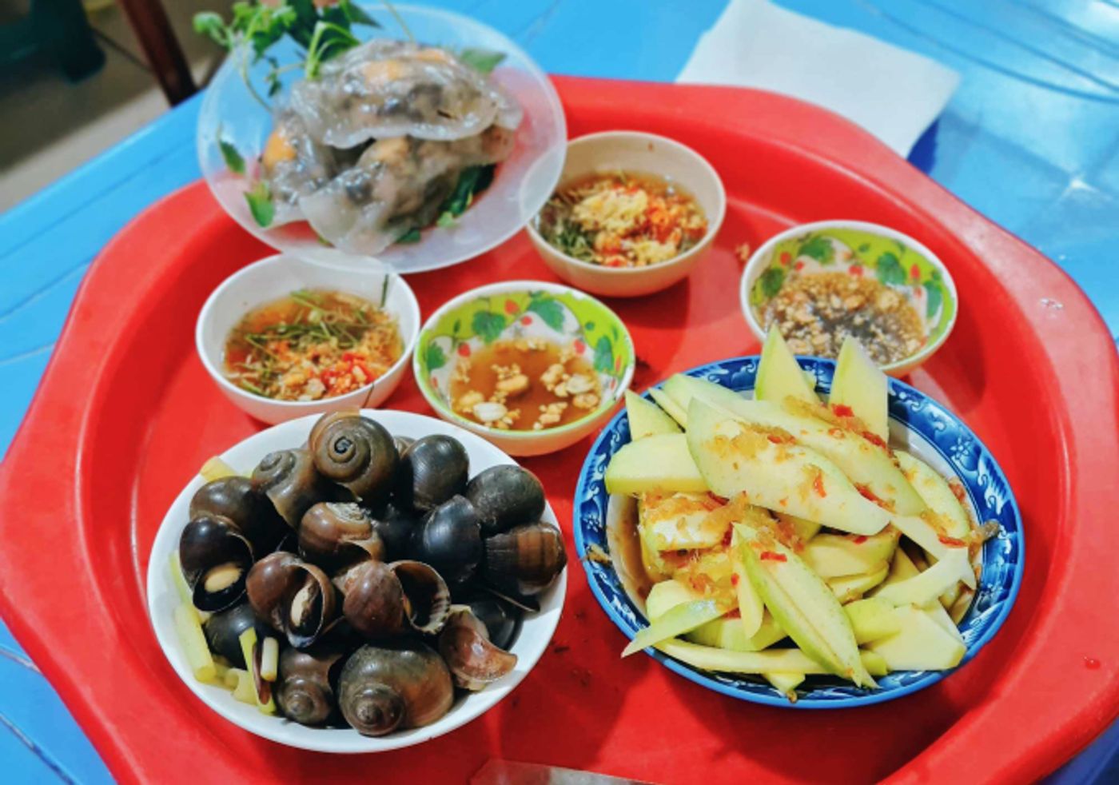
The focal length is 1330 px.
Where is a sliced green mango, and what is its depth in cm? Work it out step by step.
Position in the image: (747, 659)
Edge pixels: (656, 646), (880, 662)
Apparent span = √((880 − 656)² + (662 − 646)²) = 225 px
Physical span ≈ 8.9 cm
Depth = focal length × physical span ÷ apparent span = 1330 × 8.9 ÷ 225 = 52.6 cm
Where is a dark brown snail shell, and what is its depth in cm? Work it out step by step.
Position in the image: (393, 598)
Edge pixels: (339, 590), (450, 603)
Apparent span = √((450 − 339)² + (603 − 590)²) = 112 px
Physical span ≈ 4.2 cm
Depth = focal length × physical span ÷ apparent span = 1330 × 4.2 ÷ 112 = 49.9 cm
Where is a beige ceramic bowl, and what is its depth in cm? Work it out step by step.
Position in the image: (638, 162)
Edge pixels: (584, 290), (678, 142)
Apparent span = √((678 − 584)² + (290 − 142)²) = 175 px
Physical span ≈ 10.1 cm
Depth = focal length × physical span ÷ apparent span = 1330 × 10.1 ÷ 175 = 76.8 cm
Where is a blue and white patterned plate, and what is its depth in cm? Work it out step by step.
Position in the image: (909, 433)
Edge pixels: (576, 544), (1020, 527)
Apparent span = √((1020 − 576)² + (544 − 527)²) = 444 px
Physical span ≈ 19.1 cm
Depth = focal length × physical span ÷ apparent span = 1330 × 19.1 ÷ 444 = 57.2 cm
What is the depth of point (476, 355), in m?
0.71
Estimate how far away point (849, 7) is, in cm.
92.7
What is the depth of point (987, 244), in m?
0.69
